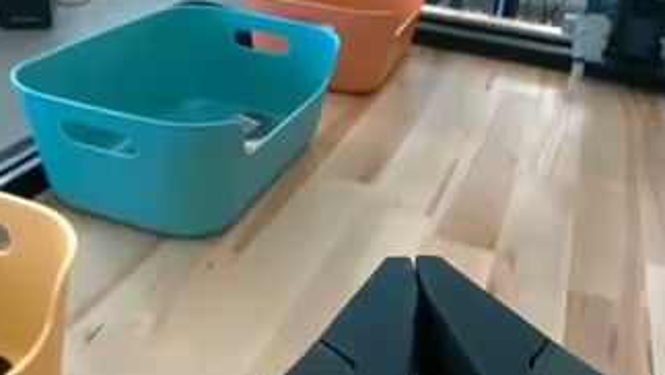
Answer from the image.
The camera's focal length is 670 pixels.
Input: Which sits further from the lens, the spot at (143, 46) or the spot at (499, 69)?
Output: spot at (499, 69)
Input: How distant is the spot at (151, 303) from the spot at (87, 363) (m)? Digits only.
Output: 0.047
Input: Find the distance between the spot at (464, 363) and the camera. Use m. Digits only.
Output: 0.072
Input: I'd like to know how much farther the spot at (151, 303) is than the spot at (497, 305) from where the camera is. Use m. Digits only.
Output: 0.253
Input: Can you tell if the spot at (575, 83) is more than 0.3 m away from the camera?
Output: yes
